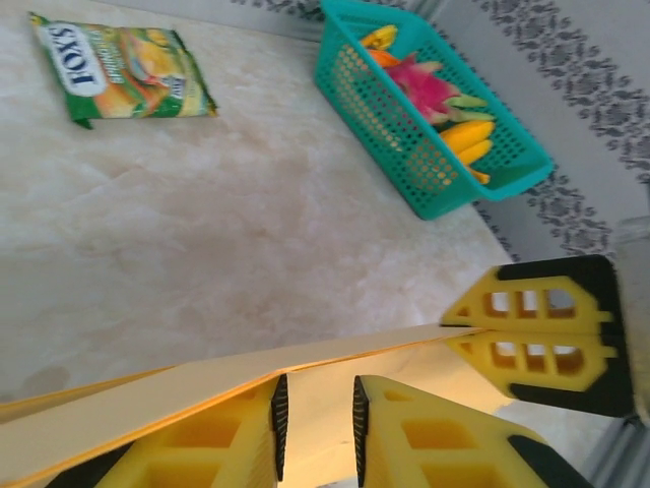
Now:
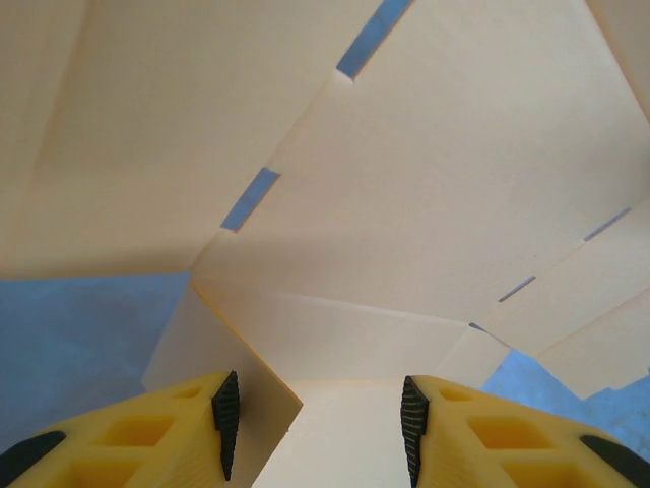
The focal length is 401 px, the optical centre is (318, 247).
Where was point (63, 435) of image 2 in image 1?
on the gripper
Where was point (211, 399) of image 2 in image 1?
on the gripper
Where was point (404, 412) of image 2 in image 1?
on the gripper
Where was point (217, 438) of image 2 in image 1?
on the gripper
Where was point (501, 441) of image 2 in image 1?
on the gripper
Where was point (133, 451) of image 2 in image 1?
on the gripper
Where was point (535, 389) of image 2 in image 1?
hidden
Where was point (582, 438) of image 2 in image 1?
on the gripper
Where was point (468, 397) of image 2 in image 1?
on the gripper
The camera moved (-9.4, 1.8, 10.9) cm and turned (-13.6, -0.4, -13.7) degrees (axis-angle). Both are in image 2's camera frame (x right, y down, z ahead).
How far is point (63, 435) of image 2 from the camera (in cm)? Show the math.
Same point in image 1: it moves with the camera, so can't triangulate
Depth by eye ≈ 6.2 cm
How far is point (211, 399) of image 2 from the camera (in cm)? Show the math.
Same point in image 1: it moves with the camera, so can't triangulate
Depth by eye ≈ 7.5 cm
